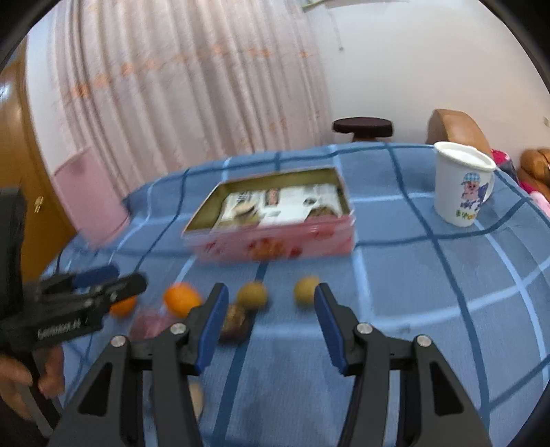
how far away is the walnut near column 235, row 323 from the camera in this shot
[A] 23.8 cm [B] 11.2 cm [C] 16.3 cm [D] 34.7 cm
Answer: [C]
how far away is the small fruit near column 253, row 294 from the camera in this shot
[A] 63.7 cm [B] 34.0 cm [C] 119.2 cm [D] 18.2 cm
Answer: [D]
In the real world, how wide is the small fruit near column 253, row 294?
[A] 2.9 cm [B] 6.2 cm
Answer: [A]
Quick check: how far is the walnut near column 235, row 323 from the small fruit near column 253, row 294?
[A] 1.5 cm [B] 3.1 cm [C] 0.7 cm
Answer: [B]
